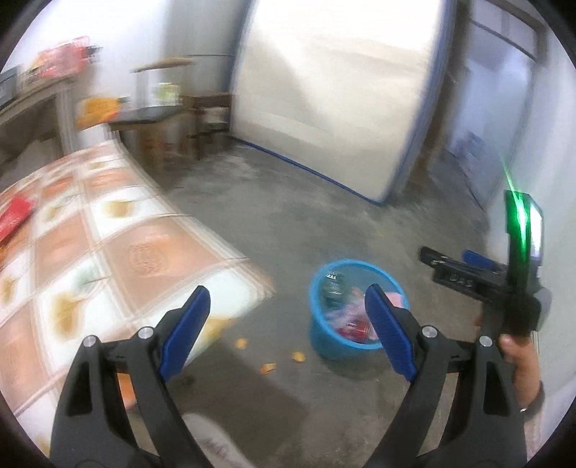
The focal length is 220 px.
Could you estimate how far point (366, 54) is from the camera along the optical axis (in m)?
0.903

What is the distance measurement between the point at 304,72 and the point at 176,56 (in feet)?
3.667

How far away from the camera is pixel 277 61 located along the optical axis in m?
1.228

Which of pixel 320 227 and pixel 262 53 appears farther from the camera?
pixel 262 53

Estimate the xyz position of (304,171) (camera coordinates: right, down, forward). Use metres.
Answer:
(0.103, -0.391, 1.439)

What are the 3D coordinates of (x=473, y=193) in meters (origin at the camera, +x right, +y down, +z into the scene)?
(2.264, -0.446, 1.986)

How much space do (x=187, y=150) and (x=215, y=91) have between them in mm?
564

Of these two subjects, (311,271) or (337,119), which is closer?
(311,271)

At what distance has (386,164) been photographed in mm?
1116

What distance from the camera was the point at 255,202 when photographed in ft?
3.566

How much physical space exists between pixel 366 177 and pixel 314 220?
1.509ft

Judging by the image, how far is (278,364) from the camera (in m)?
0.528

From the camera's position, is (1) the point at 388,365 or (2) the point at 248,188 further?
(2) the point at 248,188

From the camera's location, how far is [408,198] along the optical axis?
4.676ft

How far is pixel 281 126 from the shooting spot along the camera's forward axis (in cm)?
142.2

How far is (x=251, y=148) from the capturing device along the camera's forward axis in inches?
64.24

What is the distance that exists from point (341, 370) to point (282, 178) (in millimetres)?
1091

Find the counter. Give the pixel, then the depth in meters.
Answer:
[108, 252], 0.152 meters
